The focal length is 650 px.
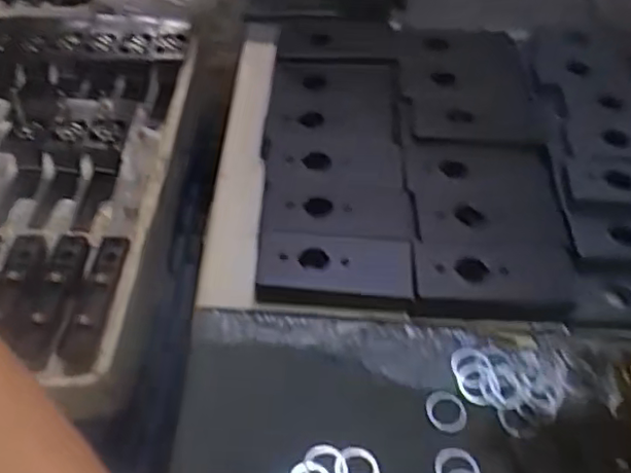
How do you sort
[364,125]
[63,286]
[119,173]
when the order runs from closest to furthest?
[364,125]
[63,286]
[119,173]

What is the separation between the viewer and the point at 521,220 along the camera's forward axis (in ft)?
1.55

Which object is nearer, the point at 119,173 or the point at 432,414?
the point at 432,414

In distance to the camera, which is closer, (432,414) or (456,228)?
(432,414)

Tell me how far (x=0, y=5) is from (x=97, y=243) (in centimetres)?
76.8

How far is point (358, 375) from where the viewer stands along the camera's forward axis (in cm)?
42.1

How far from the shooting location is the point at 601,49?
0.60m

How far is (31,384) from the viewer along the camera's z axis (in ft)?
1.19

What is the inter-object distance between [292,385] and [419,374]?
83 mm

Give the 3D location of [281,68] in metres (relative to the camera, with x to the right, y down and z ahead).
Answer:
(-0.030, -0.150, 0.576)

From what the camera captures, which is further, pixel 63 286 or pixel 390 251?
pixel 63 286

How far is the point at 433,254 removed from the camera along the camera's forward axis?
0.45 meters

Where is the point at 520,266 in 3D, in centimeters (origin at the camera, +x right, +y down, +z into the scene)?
(14.0, 2.1, 44.9)

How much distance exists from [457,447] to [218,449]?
0.474 ft

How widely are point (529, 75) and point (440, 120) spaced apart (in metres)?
0.10

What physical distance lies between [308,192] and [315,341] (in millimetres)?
114

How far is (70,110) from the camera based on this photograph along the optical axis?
78.2 centimetres

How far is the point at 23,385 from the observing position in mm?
359

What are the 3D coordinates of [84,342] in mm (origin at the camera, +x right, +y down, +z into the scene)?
(-208, 96, 573)

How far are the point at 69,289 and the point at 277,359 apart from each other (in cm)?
29.5

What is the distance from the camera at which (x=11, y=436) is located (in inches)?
13.07

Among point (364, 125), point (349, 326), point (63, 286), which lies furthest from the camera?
point (63, 286)

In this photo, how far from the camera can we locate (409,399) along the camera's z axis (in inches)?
16.19
